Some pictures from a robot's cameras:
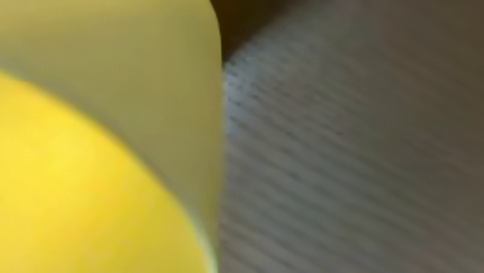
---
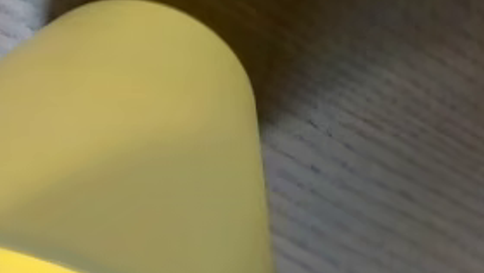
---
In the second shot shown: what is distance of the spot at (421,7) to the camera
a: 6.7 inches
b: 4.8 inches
b
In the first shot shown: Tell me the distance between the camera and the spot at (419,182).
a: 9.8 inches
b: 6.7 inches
b
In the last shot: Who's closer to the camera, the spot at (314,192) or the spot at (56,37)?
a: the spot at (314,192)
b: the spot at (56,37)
b
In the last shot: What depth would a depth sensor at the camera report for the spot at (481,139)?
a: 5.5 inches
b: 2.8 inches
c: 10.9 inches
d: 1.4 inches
a
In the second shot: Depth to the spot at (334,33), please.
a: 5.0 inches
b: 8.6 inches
a
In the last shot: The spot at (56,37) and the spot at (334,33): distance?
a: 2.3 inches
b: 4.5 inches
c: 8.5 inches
a
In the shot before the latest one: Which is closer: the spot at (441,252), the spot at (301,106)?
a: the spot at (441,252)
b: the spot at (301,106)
b
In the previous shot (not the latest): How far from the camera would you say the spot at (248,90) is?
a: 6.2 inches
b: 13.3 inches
a
